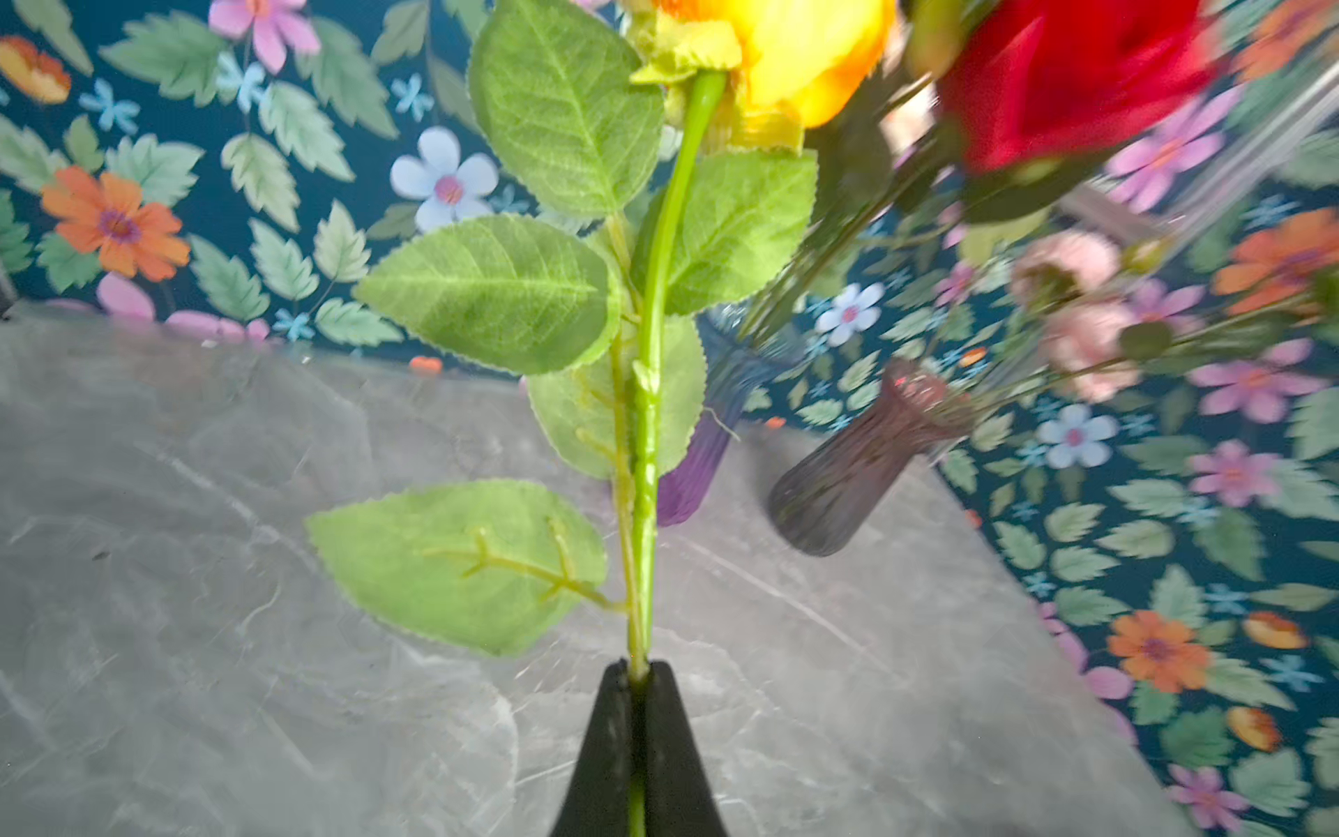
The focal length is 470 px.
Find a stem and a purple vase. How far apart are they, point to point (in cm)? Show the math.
Stem: pixel (708, 85), depth ≈ 8.5 cm
Purple vase: pixel (830, 492), depth ≈ 50.9 cm
Difference across the image ≈ 23.1 cm
Depth difference = 50.9 − 8.5 = 42.4 cm
Total distance = √(difference across the image² + depth difference²) = √(23.1² + 42.4²) = 48.3 cm
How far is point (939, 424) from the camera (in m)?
0.427
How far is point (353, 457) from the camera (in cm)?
41.3
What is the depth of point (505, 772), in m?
0.309
